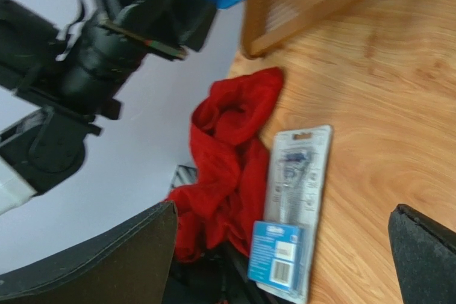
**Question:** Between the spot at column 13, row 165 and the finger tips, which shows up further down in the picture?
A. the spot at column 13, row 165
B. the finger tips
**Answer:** B.

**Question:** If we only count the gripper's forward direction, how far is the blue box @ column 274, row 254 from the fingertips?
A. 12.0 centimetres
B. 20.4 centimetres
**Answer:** A.

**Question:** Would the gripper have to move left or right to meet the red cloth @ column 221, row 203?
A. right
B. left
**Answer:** B.

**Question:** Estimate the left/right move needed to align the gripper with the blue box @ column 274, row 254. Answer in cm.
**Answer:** Left: 0.7 centimetres.

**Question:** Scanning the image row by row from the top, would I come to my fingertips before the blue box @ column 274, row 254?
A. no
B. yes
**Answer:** B.

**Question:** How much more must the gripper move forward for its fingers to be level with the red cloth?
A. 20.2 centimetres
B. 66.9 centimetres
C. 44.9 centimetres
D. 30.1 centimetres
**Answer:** A.

